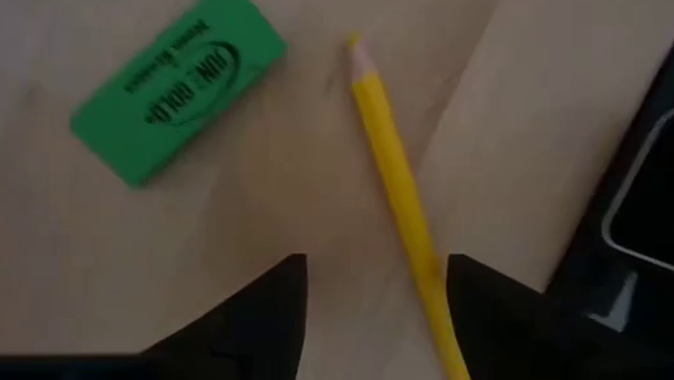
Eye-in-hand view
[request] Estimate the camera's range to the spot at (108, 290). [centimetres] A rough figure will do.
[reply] About 11 centimetres.
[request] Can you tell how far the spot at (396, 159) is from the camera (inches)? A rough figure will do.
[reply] About 4 inches.
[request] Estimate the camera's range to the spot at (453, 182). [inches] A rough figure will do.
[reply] About 5 inches.
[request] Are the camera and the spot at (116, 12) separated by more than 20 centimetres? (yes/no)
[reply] No.
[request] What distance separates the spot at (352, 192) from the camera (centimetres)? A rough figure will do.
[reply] About 12 centimetres.
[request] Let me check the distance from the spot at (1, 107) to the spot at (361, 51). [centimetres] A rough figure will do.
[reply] About 8 centimetres.
